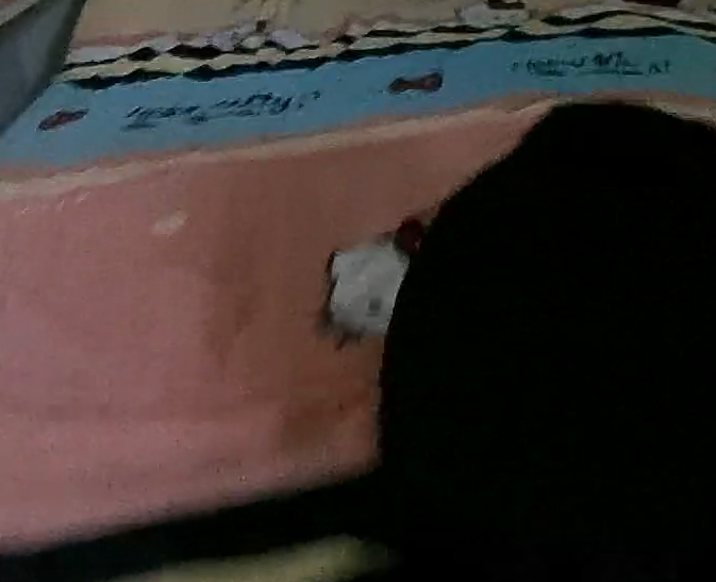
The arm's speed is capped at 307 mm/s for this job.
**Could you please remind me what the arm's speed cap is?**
307 mm/s

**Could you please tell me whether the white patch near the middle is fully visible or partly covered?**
It looks partly covered, with the large black shape meeting its right side.

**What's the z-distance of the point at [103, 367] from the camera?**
The depth is 42 centimetres.

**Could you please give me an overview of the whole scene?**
The view is dim and blurry, showing a broad pink surface with a decorated blue band near the top. A very dark, rounded shape fills much of the right side, beside a small white patch. A dark strip and a pale yellowish blur appear along the bottom.

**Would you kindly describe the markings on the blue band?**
The blue band has dark, script-like lettering and small dark reddish shapes that resemble bows.

